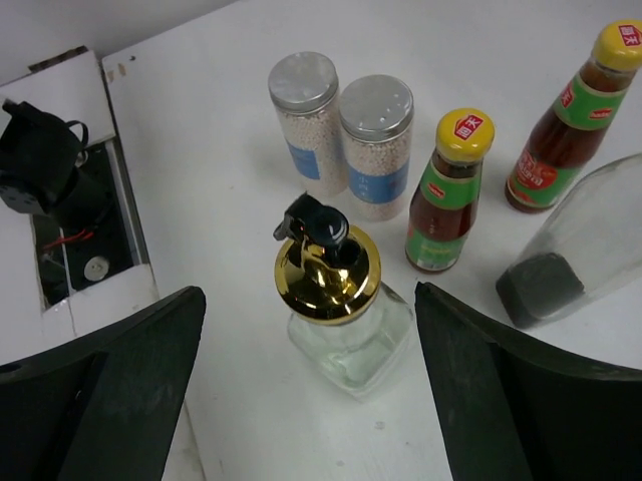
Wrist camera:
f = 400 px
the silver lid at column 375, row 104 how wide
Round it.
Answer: 6 cm
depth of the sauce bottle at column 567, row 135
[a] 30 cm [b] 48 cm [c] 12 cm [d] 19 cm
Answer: a
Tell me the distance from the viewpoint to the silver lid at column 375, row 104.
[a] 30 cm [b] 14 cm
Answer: a
